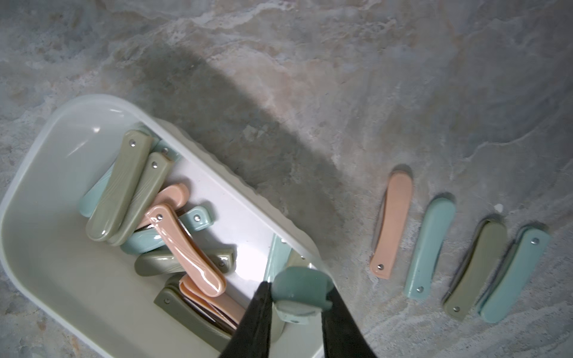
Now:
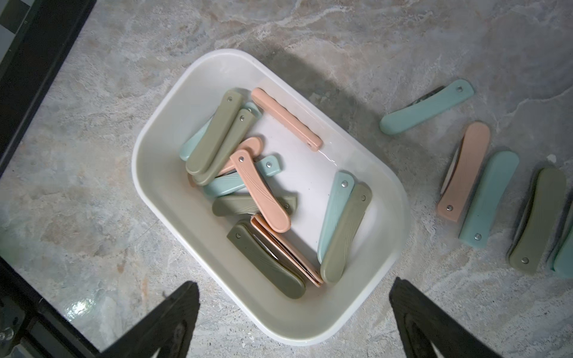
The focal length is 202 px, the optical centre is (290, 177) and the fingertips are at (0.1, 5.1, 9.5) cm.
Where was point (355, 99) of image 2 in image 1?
[299, 135]
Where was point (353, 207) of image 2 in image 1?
[293, 266]
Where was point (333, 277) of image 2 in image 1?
[273, 336]
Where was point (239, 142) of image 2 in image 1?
[157, 192]
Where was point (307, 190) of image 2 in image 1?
[246, 242]
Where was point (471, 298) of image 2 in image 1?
[405, 338]
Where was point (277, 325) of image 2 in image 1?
out of view
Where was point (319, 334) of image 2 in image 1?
out of view
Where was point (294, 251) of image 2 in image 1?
[231, 313]
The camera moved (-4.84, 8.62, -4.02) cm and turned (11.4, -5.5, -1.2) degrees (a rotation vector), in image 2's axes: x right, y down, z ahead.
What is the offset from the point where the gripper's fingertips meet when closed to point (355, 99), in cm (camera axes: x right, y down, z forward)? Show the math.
Match in image 1: (299, 135)
Lens distortion: small
Corrected for the turn = (299, 135) rotated by (-11.4, 5.5, 1.2) degrees = (319, 176)
Disparity in y = 176 - 99 = 77 px
Pixels from centre = 176 - 177 = -1 px
Depth = (focal length · move down - pixels from centre · move ahead) / disparity = (202 · 8.62 - (-1) · (-4.02)) / 77 = (1741.24 - 4.02) / 77 = 1737.22 / 77 = 22.6 cm
Right of the camera ≈ 7.3 cm
Down from the camera ≈ -8.1 cm
Offset = (right, down, depth) - fingertips = (7.3, -8.1, 22.6) - (0.1, 5.1, 9.5) = (7.2, -13.2, 13.1) cm
If I closed now, would that point be between the fingertips? no
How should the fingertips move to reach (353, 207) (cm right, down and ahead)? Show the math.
Match in image 1: (293, 266)
Lens distortion: small
Corrected for the turn = (293, 266) rotated by (-11.4, 5.5, 1.2) degrees = (312, 320)
Disparity in y = 320 - 207 = 113 px
Pixels from centre = 320 - 177 = 143 px
Depth = (focal length · move down - pixels from centre · move ahead) / disparity = (202 · 8.62 - 143 · (-4.02)) / 113 = (1741.24 - (-574.86)) / 113 = 2316.1 / 113 = 20.5 cm
Right of the camera = (x - centre x) · depth / focal length = (353 - 290) · 20.5 / 202 = 6.4 cm
Down from the camera = (y - centre y) · depth / focal length = (207 - 177) · 20.5 / 202 = 3.0 cm
Offset = (right, down, depth) - fingertips = (6.4, 3.0, 20.5) - (0.1, 5.1, 9.5) = (6.3, -2.1, 11.0) cm
If I closed now, would that point be between the fingertips? no
